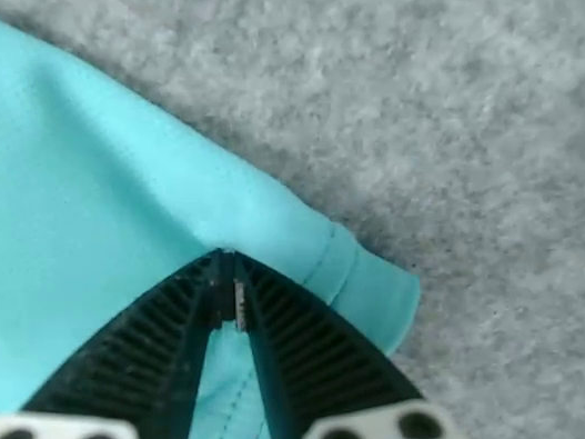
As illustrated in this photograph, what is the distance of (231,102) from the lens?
0.334ft

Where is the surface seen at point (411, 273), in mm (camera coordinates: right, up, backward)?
(28, -13, -122)

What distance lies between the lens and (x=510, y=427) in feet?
0.48

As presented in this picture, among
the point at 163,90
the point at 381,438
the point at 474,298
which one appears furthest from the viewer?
the point at 474,298

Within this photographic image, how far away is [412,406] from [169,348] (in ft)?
0.14

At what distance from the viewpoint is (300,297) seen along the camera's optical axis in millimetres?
107

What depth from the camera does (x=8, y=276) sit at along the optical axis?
0.11 m

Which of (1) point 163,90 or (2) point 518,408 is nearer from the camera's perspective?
(1) point 163,90

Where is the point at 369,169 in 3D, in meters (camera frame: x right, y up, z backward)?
(0.017, 0.011, -0.110)

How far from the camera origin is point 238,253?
0.11 metres

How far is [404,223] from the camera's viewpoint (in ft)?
0.38

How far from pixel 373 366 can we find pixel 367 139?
0.04 meters

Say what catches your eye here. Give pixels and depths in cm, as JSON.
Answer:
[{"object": "teal shirt", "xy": [67, 192], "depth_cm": 10.4}]

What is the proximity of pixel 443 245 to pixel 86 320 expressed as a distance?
0.280ft

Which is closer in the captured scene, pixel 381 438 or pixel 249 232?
pixel 381 438

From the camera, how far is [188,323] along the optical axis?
99 millimetres

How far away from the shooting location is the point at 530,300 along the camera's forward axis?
127 mm

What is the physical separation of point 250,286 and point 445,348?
0.186 ft
